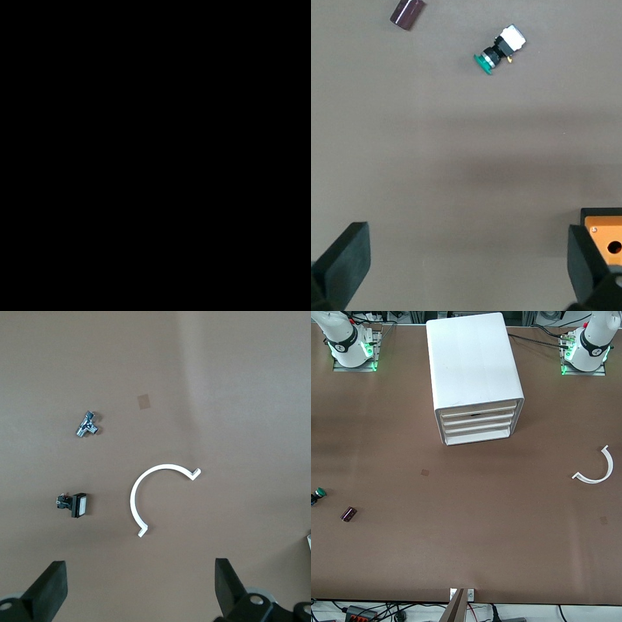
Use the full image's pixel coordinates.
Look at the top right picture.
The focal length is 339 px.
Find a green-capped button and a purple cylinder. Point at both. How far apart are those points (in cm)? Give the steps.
Green-capped button: at (500, 49), depth ≈ 50.6 cm
Purple cylinder: at (407, 10), depth ≈ 50.1 cm
Gap across the image ≈ 14.9 cm
Depth gap = 50.6 - 50.1 = 0.5 cm
Distance = sqrt(gap across the image^2 + depth gap^2) = sqrt(14.9^2 + 0.5^2) = 14.9 cm
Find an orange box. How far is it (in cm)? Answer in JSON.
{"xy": [612, 240], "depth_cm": 51.0}
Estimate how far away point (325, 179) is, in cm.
57.0
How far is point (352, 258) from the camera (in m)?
0.13
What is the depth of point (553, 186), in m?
0.56
